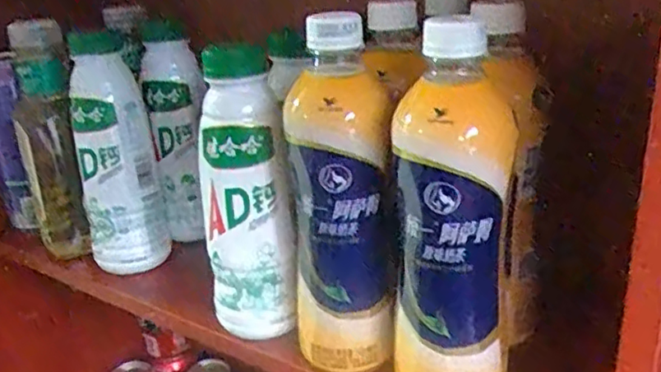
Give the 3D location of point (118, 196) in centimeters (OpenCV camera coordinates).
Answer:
(-17.0, 0.8, 51.1)

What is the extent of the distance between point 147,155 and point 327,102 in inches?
9.42

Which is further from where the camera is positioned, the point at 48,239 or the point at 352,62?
the point at 48,239

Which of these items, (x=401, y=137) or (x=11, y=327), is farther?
(x=11, y=327)

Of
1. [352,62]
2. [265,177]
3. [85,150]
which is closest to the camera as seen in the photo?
[352,62]

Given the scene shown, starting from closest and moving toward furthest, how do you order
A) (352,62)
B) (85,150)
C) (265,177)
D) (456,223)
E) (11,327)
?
(456,223) < (352,62) < (265,177) < (85,150) < (11,327)

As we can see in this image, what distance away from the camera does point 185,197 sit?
22.40 inches

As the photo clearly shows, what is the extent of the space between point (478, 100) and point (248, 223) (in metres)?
0.175

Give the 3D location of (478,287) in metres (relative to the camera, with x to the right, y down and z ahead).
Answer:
(0.078, 0.053, 0.331)

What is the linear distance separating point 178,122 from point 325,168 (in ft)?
0.802

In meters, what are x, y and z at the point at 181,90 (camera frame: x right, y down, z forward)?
(-0.129, -0.083, 0.548)

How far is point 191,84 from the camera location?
560mm

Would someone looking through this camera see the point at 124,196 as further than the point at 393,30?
Yes

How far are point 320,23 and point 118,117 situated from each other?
232 mm

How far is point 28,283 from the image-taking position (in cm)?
66.6

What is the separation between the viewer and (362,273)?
1.229 ft

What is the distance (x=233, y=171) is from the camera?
395mm

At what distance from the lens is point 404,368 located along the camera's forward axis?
14.38 inches

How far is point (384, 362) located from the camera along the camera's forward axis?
15.71 inches

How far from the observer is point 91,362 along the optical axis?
77.5cm

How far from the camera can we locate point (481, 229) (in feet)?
1.048

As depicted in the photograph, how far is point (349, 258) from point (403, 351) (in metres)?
0.061

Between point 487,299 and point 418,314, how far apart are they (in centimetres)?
3.7
